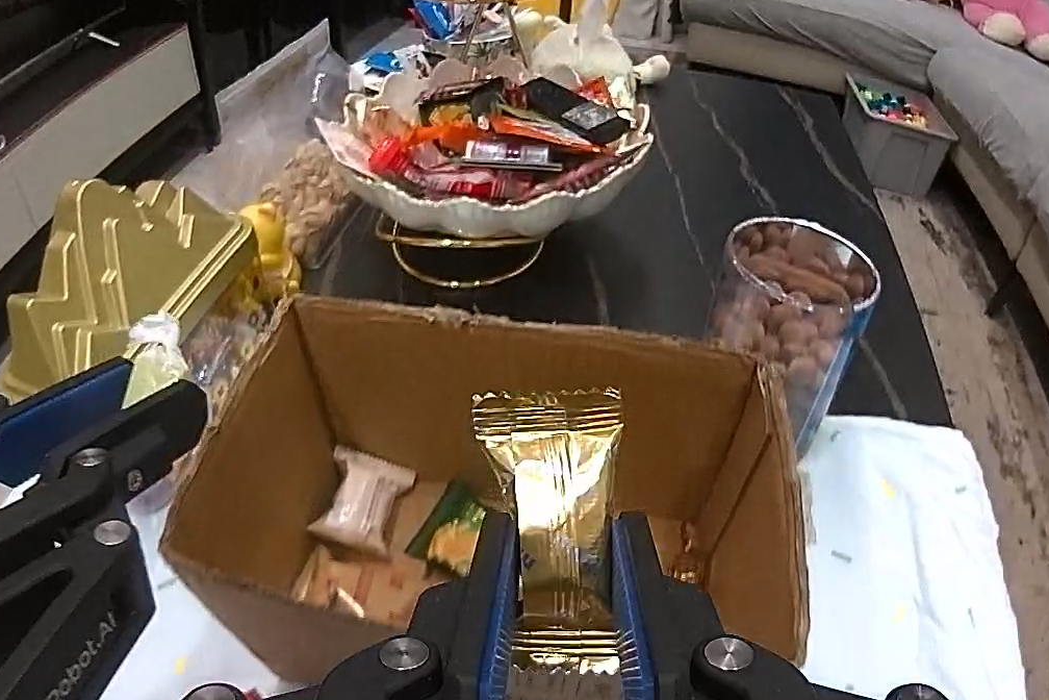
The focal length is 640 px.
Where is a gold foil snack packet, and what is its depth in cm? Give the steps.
Position in the image: (551, 448)
Endpoints: (548, 393), (548, 626)
Apparent span = 626 − 393 = 233 px
True span ≈ 4.5 cm
Distance = focal length × true span ÷ apparent span = 640 × 4.5 ÷ 233 = 12.4 cm
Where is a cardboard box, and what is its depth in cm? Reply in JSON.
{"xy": [383, 381], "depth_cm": 32.1}
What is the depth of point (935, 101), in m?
1.478
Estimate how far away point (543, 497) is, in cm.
11.7
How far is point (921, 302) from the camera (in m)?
1.206
